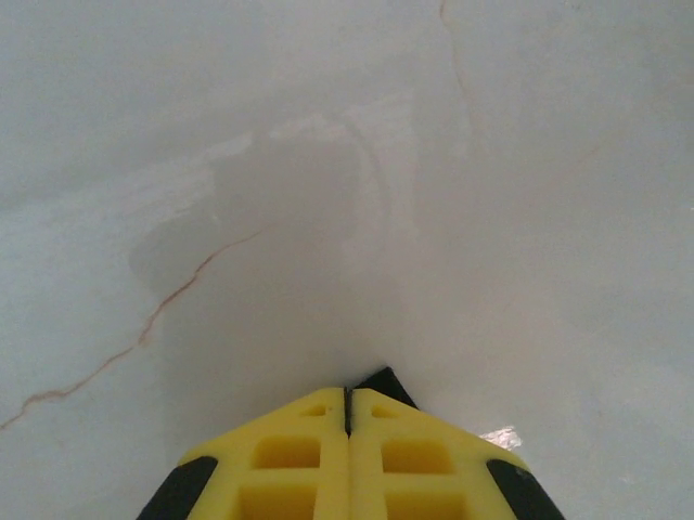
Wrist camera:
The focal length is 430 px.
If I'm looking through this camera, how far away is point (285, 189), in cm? 8.7 centimetres or so.
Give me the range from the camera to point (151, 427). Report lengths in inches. 3.6 inches or so.
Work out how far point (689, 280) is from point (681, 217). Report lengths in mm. They're about 16 millimetres apart.
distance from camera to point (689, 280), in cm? Maybe 10.4 centimetres.
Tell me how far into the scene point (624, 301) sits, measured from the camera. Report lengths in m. 0.102 metres.
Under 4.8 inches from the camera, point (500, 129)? Yes
